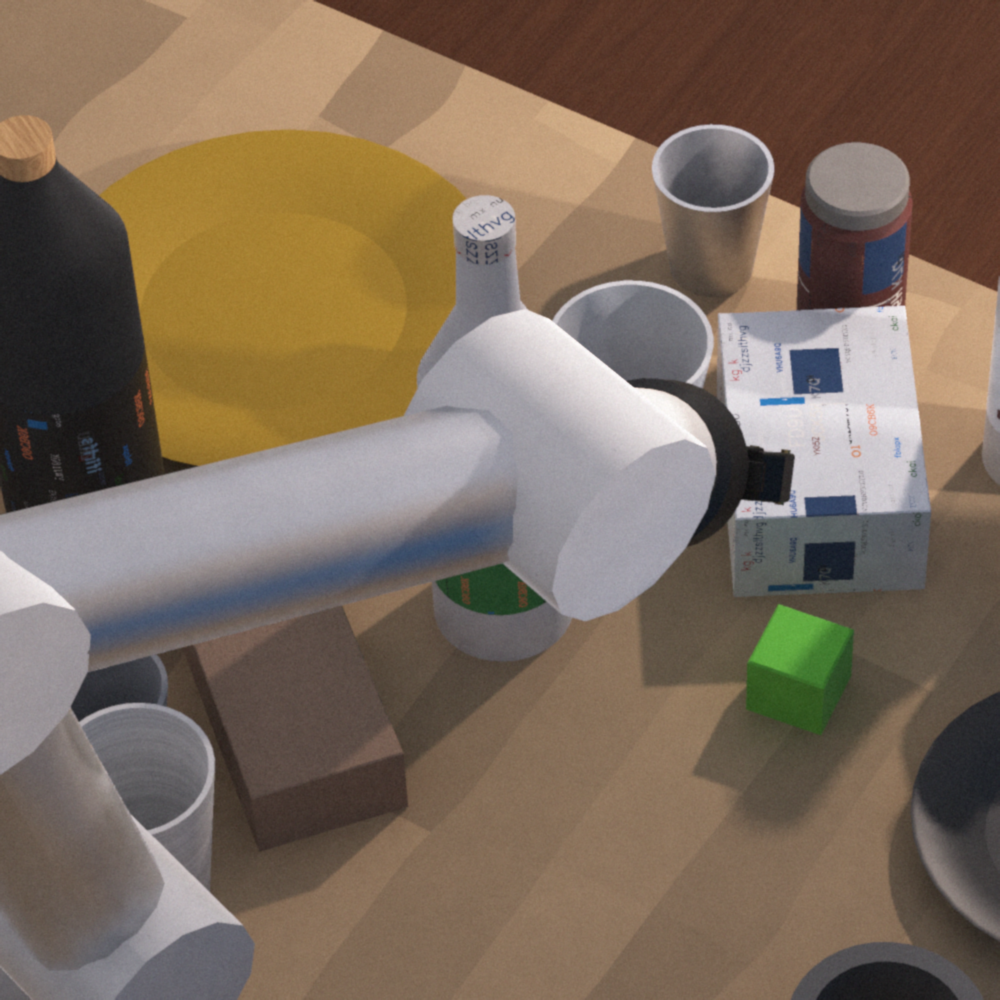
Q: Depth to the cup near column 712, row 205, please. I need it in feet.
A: 7.3 feet.
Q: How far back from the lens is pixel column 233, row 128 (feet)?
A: Roughly 7.6 feet from the viewpoint.
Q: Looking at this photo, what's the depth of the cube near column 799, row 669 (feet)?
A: 6.6 feet.
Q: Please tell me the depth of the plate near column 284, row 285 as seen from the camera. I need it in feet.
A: About 7.3 feet from the camera.
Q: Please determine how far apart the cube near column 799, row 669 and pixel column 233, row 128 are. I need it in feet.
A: About 1.8 feet, straight-line.
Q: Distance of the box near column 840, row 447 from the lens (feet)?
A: Approximately 6.8 feet.
